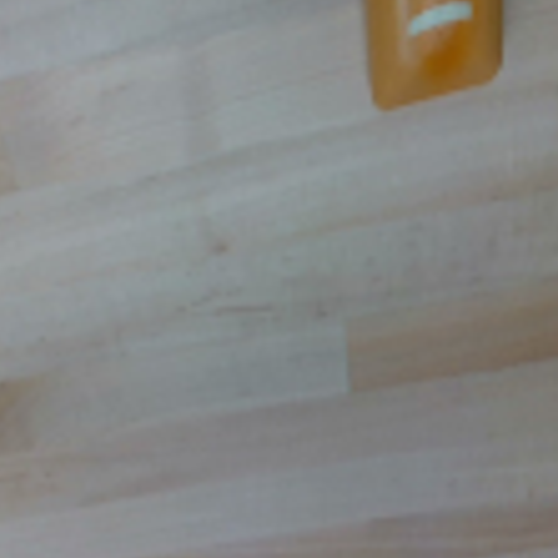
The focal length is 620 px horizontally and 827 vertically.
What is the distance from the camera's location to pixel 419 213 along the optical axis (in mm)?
271

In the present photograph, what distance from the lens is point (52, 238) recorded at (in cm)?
27.6

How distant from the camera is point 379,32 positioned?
0.700 ft

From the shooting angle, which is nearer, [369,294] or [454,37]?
[454,37]

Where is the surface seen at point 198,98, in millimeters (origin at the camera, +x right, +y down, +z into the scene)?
(-32, -54, 248)

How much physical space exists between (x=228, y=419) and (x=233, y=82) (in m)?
0.138

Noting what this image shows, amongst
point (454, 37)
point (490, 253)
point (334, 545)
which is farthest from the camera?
point (334, 545)

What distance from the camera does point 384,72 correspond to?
0.219 m

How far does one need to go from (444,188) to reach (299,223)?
2.50 inches

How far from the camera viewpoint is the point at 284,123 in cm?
25.2

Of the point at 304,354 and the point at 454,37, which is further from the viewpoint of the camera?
the point at 304,354

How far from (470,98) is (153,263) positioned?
0.480 feet

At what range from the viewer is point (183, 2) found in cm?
23.2

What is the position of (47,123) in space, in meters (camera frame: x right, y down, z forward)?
(-0.093, -0.047, 0.253)

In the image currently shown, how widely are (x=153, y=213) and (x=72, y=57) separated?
5.7 centimetres

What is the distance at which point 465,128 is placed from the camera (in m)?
0.253

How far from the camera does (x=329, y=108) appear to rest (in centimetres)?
24.9
